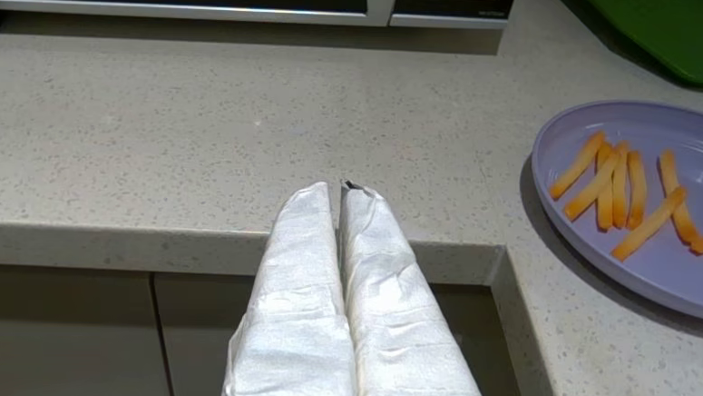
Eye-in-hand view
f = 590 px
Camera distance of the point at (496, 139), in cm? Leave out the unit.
44.4
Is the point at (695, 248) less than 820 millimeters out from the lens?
Yes.
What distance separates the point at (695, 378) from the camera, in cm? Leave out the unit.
31.0
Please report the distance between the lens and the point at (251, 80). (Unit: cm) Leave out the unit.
47.0
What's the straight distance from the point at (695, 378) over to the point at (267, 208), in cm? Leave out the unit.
24.9
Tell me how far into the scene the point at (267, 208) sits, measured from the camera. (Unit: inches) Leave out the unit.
14.5
